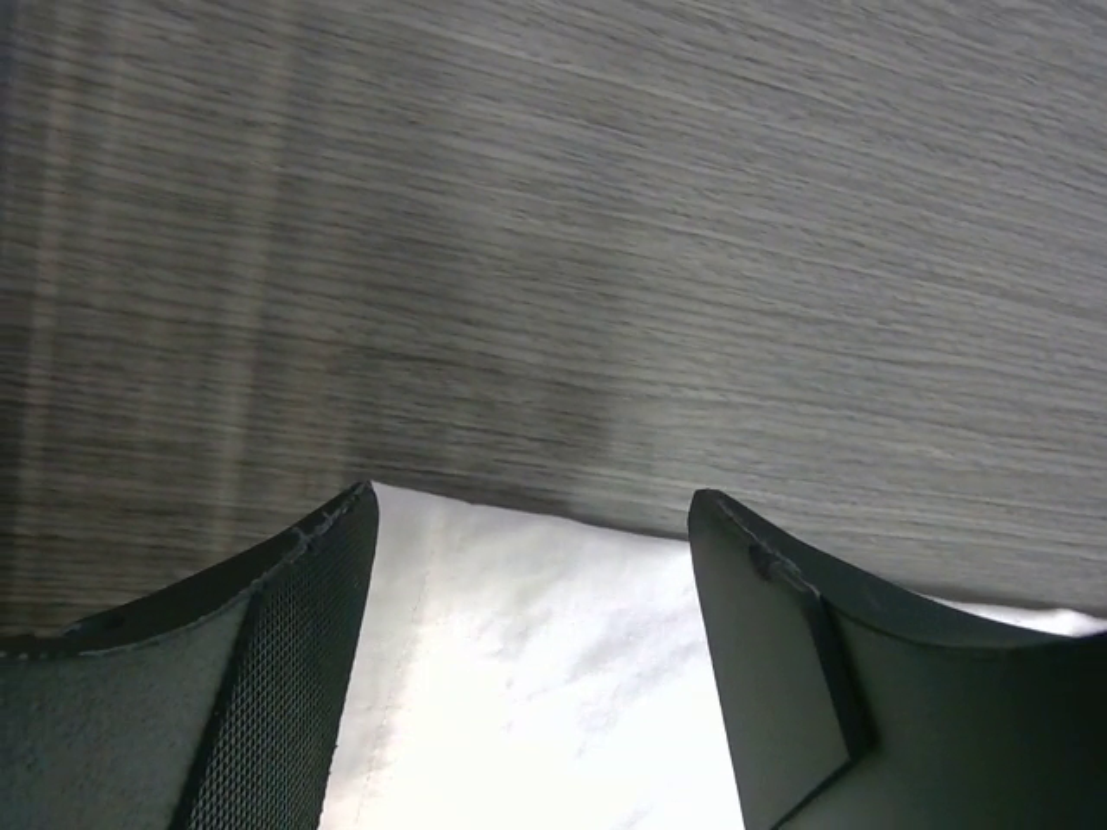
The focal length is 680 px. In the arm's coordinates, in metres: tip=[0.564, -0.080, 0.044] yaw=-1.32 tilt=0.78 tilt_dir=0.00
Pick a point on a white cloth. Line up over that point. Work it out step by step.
White cloth: pixel (531, 683)
Spot straight below the gripper: (516, 477)
Offset right in the image ≈ 0.005 m
Offset up in the image ≈ -0.059 m
Image right, in the arm's axes = (cos(yaw), sin(yaw)) = (cos(-1.32), sin(-1.32)) = (0.248, -0.969)
Image up, in the arm's axes = (-sin(yaw), cos(yaw)) = (0.969, 0.248)
Move = offset right * image right + offset up * image up = 0.005 * (0.248, -0.969) + (-0.059) * (0.969, 0.248) = (-0.056, -0.019) m
New position = tip + move = (0.564, -0.080) + (-0.056, -0.019) = (0.508, -0.099) m
Distance to move = sqrt((-0.056)^2 + (-0.019)^2) = 0.059 m
Lined up to begin with (within 0.02 m)? 0.059 >= 0.02, so no
